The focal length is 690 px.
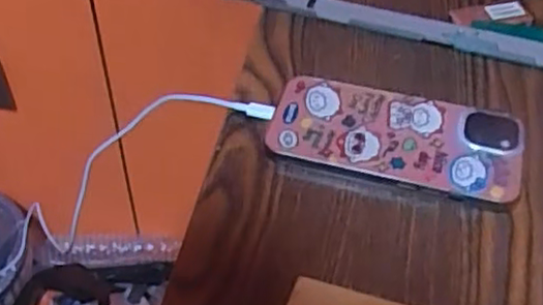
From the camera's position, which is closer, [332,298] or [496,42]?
[332,298]

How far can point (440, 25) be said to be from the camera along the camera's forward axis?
0.495 meters

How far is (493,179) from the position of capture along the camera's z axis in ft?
1.317

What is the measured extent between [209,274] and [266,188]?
6.9cm

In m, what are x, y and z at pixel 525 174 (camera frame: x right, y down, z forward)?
(0.141, 0.012, 0.407)

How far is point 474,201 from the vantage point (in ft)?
1.304

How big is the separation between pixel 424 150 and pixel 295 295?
0.658 feet

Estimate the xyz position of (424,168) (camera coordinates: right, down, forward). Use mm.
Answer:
(86, 9, 406)

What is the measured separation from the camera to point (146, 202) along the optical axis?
101.5 centimetres

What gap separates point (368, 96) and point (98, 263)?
26.80 inches

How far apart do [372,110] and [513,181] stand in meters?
0.090

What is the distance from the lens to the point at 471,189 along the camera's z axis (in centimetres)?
40.0

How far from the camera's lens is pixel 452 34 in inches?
19.22

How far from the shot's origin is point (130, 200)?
3.326 ft

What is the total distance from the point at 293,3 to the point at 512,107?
177mm

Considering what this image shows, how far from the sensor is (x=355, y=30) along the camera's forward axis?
0.514 m

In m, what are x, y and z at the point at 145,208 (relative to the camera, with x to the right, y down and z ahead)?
(-0.190, 0.084, 1.017)

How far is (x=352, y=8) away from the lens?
0.518 meters

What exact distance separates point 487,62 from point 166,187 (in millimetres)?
614
